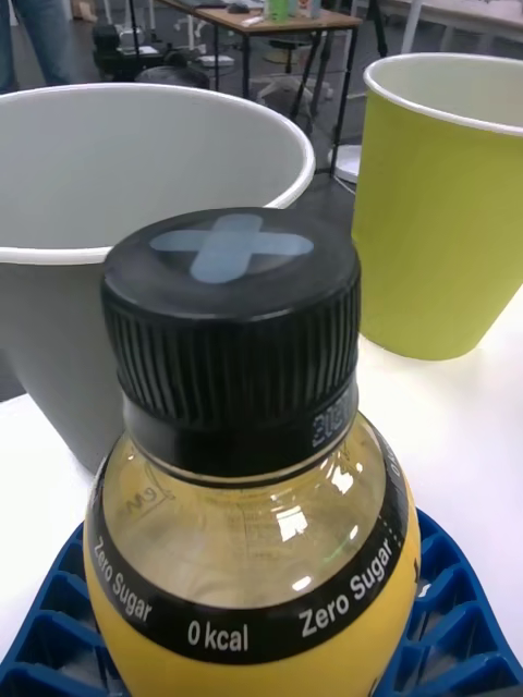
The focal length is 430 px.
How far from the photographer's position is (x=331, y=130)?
2688mm

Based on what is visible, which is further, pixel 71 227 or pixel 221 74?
pixel 221 74

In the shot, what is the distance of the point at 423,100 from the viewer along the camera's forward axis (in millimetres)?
403

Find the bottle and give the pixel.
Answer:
(244, 513)

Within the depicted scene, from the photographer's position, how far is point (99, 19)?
331.5 centimetres

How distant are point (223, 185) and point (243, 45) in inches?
69.16

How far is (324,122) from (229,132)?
9.437 feet

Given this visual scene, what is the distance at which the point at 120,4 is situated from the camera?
3.22 m

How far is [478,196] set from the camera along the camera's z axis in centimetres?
29.7

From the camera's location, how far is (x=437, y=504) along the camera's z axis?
327 mm

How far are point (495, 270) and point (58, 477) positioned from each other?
38.2 cm

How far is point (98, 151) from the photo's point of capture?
29.9 cm

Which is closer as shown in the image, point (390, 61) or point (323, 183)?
point (390, 61)

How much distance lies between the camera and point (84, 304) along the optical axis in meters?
0.16

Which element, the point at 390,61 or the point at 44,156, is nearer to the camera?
the point at 44,156

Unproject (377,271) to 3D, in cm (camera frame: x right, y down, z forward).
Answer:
(10.9, -7.3, 39.7)

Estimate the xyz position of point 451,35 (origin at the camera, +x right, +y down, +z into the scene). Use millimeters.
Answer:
(981, -1619, 2173)

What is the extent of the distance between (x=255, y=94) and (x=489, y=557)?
3.40 m
